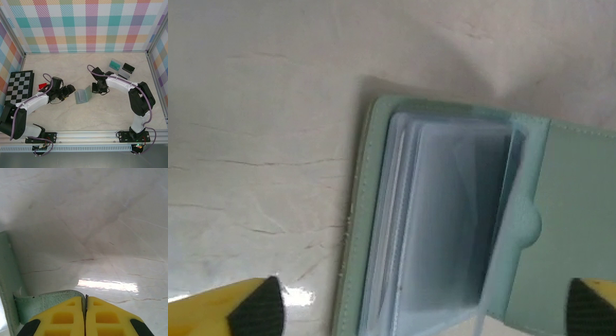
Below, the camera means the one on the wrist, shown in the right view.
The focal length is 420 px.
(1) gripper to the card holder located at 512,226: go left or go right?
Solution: The lateral correction needed for the card holder located at 512,226 is to the right.
